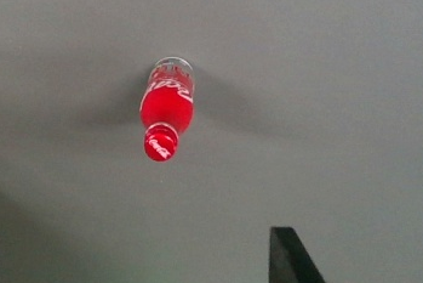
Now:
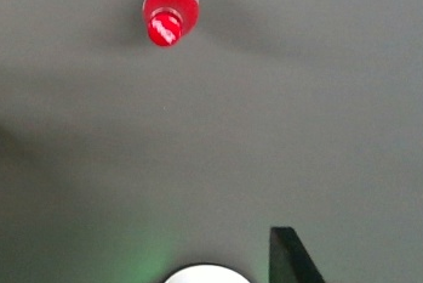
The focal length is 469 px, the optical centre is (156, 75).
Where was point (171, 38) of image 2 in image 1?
[166, 154]
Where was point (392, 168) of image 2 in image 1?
[379, 238]
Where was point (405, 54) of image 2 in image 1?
[391, 134]
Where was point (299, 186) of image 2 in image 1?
hidden
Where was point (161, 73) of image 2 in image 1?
hidden
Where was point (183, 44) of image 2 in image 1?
hidden
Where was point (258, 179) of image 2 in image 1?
[251, 247]
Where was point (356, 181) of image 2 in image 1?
[346, 250]
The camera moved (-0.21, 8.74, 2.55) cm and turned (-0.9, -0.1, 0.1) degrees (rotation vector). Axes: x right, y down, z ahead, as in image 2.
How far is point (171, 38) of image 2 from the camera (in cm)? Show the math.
Match in image 1: (166, 154)
Lens distortion: small
Corrected for the turn = (166, 154) rotated by (0.9, 0.1, -0.1) degrees = (167, 146)
Parallax in y = 146 - 38 = 108 px
Pixels from centre = 146 - 75 = 71 px
Depth = (focal length * move down - pixels from centre * move ahead) / parallax = (469 * 8.74 - 71 * 2.55) / 108 = (4099.06 - 181.05) / 108 = 3918.01 / 108 = 36.3 cm
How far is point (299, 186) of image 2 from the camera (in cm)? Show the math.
Match in image 1: hidden, so can't triangulate
Depth ≈ 60.3 cm
